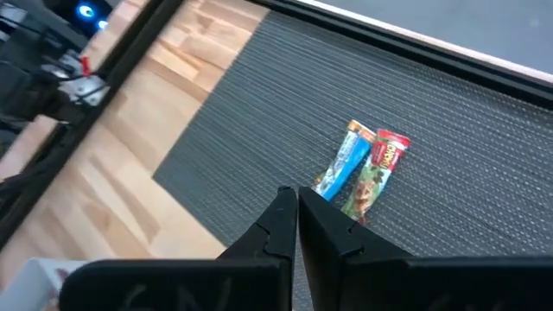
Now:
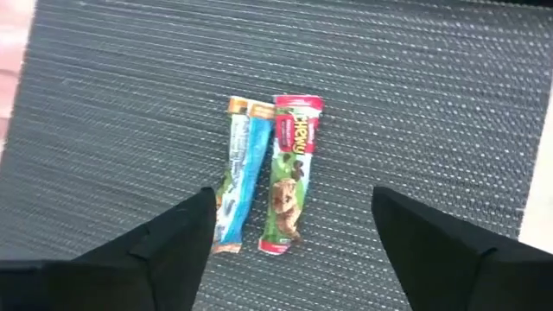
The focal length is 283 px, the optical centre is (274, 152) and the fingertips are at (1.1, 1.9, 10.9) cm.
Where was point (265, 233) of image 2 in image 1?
[344, 207]
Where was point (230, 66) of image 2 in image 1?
[355, 103]
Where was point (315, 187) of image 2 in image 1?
[386, 196]
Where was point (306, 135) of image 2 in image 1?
[391, 158]
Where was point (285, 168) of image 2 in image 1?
[370, 174]
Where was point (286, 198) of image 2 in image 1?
[365, 191]
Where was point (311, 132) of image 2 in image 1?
[396, 158]
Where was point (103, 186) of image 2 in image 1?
[247, 148]
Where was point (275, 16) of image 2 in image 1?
[395, 82]
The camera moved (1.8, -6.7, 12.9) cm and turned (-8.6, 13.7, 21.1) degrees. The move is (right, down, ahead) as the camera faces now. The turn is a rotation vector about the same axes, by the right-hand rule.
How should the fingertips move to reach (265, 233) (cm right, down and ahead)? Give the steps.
Match in image 1: (344, 207)
Lens distortion: small
With the camera's turn undone = (344, 207) rotated by (8.6, -13.7, -21.1) degrees = (283, 148)
Shift in y = 148 - 233 = -85 px
Pixels from centre = 148 - 152 = -4 px
Depth = (focal length × move down - pixels from centre × move ahead) / shift = (283 × (-6.7) - (-4) × 12.9) / (-85) = (-1896.1 - (-51.6)) / (-85) = -1844.5 / (-85) = 21.7 cm
Right of the camera = (x - centre x) × depth / focal length = (265 - 274) × 21.7 / 283 = -0.7 cm
Down from the camera = (y - centre y) × depth / focal length = (233 - 152) × 21.7 / 283 = 6.2 cm
Offset = (right, down, depth) - fingertips = (-0.7, 6.2, 21.7) - (1.1, 1.9, 10.9) = (-1.8, 4.3, 10.8) cm
Between the fingers? no
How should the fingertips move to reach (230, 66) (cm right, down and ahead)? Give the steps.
Match in image 1: (355, 103)
Lens distortion: small
With the camera's turn undone = (355, 103) rotated by (8.6, -13.7, -21.1) degrees = (258, 46)
Shift in x = 258 - 230 = 28 px
Pixels from centre = 258 - 274 = -16 px
Depth = (focal length × move right - pixels from centre × move ahead) / shift = (283 × 1.8 - (-16) × 12.9) / 28 = (509.4 - (-206.4)) / 28 = 715.8 / 28 = 25.6 cm
Right of the camera ≈ -4.0 cm
Down from the camera ≈ -7.9 cm
Offset = (right, down, depth) - fingertips = (-4.0, -7.9, 25.6) - (1.1, 1.9, 10.9) = (-5.1, -9.8, 14.7) cm
Between the fingers? no
